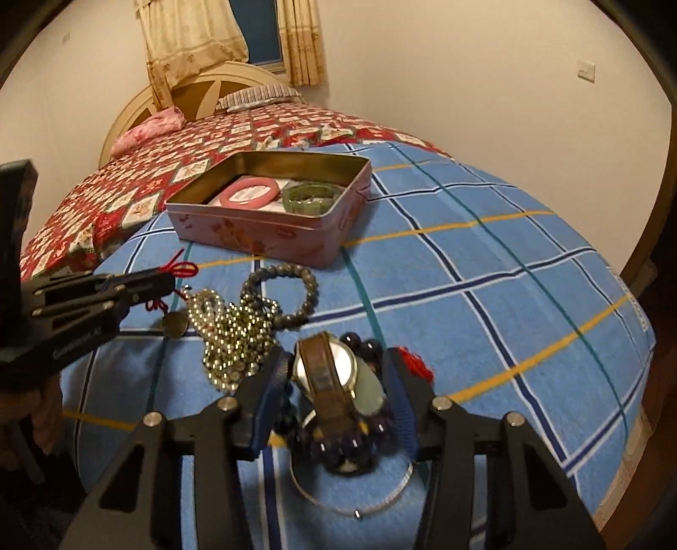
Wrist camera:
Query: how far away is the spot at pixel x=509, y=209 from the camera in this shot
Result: 248mm
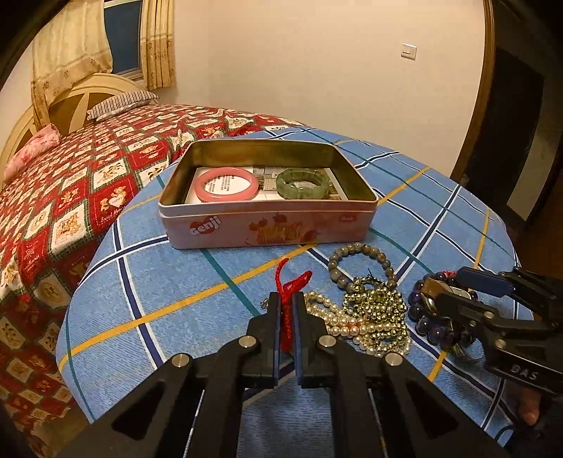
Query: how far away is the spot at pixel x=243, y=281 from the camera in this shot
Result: 164mm
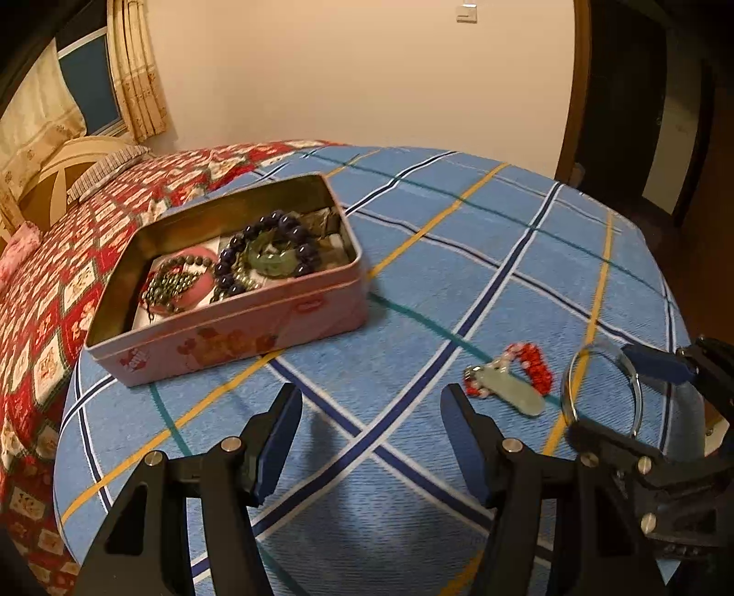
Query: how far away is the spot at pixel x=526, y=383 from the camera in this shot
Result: 135mm
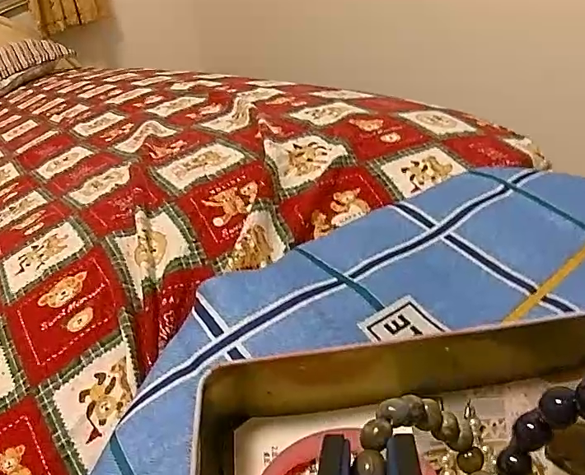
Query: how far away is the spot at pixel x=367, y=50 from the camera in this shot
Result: 1586mm
